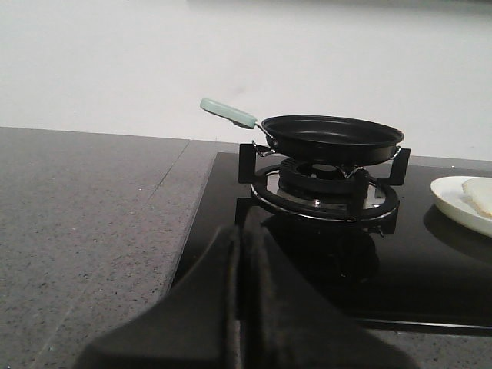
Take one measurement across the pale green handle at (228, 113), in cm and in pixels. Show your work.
Actual size ≈ 6.4 cm
Edge pixels: (201, 103), (255, 124)
Apparent size = √((255 - 201)² + (124 - 103)²) = 58 px
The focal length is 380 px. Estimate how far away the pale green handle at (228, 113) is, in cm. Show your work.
Depth = focal length · actual size / apparent size = 380 · 6.4 / 58 = 41.9 cm
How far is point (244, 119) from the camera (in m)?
0.415
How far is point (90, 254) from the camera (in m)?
0.316
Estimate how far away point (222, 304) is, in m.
0.073
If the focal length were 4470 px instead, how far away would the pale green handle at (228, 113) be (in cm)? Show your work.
Depth = focal length · actual size / apparent size = 4470 · 6.4 / 58 = 493.2 cm
